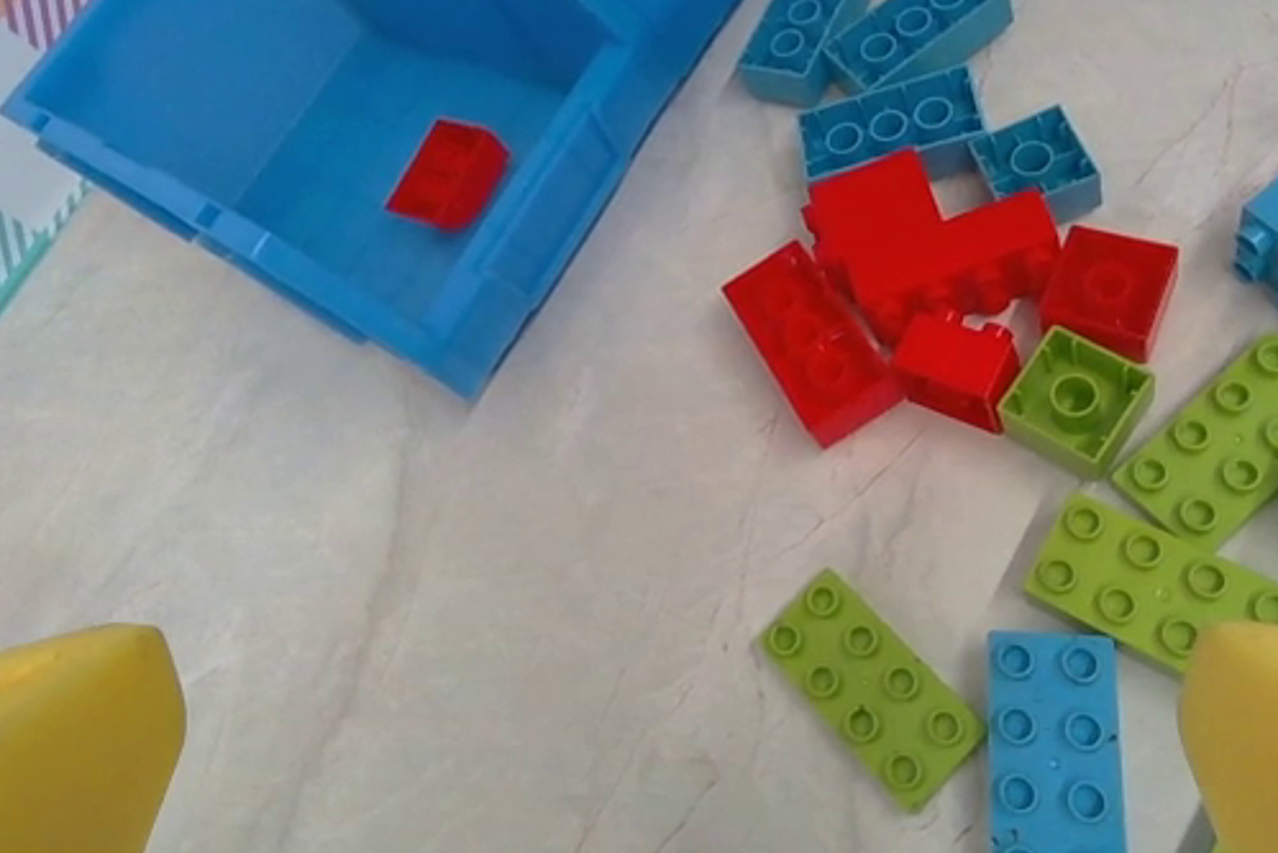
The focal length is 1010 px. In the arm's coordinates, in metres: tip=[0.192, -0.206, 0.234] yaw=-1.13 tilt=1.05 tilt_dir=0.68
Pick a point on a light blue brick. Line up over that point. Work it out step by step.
Light blue brick: pixel (1059, 772)
Going straight down, the gripper lands at: (981, 821)
Error right in the image ≈ 0.021 m
Error up in the image ≈ 0.010 m
Image right, in the arm's axes = (cos(yaw), sin(yaw)) = (cos(-1.13), sin(-1.13)) = (0.427, -0.904)
Image up, in the arm's axes = (-sin(yaw), cos(yaw)) = (0.904, 0.427)
Move = error right × image right + error up × image up = 0.021 × (0.427, -0.904) + 0.010 × (0.904, 0.427) = (0.018, -0.015) m
New position = tip + move = (0.192, -0.206) + (0.018, -0.015) = (0.210, -0.221) m
Length of the move = √(0.018² + (-0.015)²) = 0.023 m
Already lined up (within 0.02 m)? 0.023 ≥ 0.02, so no
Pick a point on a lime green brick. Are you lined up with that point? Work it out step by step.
Lime green brick: pixel (874, 690)
Going straight down, the gripper lands at: (981, 821)
Error right in the image ≈ -0.026 m
Error up in the image ≈ 0.034 m
Image right, in the arm's axes = (cos(yaw), sin(yaw)) = (cos(-1.13), sin(-1.13)) = (0.427, -0.904)
Image up, in the arm's axes = (-sin(yaw), cos(yaw)) = (0.904, 0.427)
Move = error right × image right + error up × image up = -0.026 × (0.427, -0.904) + 0.034 × (0.904, 0.427) = (0.020, 0.038) m
New position = tip + move = (0.192, -0.206) + (0.020, 0.038) = (0.212, -0.168) m
Length of the move = √(0.020² + 0.038²) = 0.043 m
Lined up (within 0.02 m)? 0.043 ≥ 0.02, so no
